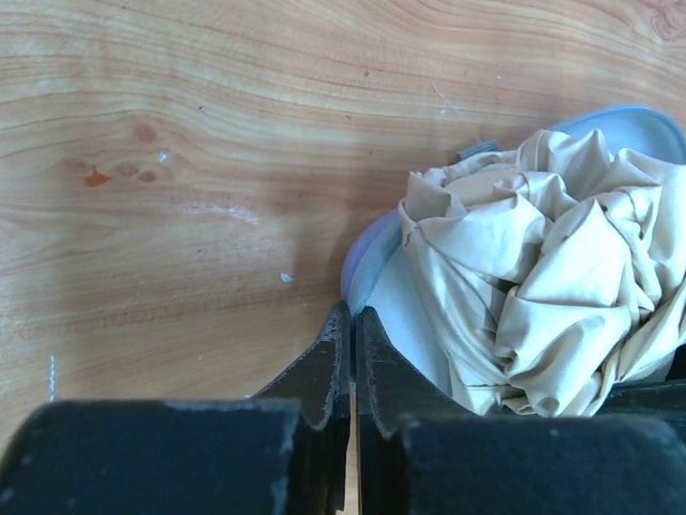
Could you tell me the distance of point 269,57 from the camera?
14.1 centimetres

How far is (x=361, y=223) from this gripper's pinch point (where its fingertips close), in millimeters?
34

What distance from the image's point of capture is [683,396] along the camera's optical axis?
4.76 inches

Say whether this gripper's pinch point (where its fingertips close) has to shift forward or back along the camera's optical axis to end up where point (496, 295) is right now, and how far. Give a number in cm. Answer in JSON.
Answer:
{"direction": "back", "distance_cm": 1.9}

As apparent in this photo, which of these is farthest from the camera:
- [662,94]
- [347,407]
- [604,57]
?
[662,94]

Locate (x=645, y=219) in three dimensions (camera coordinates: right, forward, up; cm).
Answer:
(8.6, 12.7, 1.1)

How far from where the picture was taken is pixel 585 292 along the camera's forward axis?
0.12 meters

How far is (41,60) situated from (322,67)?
3.02 inches

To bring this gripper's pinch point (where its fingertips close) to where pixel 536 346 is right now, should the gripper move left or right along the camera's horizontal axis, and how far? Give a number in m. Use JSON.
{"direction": "right", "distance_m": 0.048}

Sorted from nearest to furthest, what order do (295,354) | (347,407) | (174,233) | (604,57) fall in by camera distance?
(347,407), (174,233), (295,354), (604,57)

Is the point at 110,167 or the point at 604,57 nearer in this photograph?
the point at 110,167

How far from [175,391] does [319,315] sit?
0.05 metres

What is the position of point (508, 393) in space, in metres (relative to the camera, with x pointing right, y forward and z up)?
(0.050, 0.136, -0.041)

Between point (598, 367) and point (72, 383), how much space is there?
0.14 metres

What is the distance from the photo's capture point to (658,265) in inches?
5.09

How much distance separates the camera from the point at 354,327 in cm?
12.6

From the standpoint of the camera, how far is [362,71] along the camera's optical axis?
6.23 inches

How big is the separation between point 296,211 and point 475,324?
0.07 metres

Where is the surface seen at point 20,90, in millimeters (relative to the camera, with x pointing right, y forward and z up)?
(-76, 111, 39)

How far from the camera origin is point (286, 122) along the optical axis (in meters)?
0.15

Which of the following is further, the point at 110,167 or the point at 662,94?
the point at 662,94

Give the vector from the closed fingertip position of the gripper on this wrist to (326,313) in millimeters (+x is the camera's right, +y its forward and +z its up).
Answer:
(-9, 11, -1)

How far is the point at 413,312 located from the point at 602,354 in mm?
56

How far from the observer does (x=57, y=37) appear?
0.11m

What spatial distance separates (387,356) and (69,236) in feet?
0.28

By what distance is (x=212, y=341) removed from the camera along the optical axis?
0.14 m
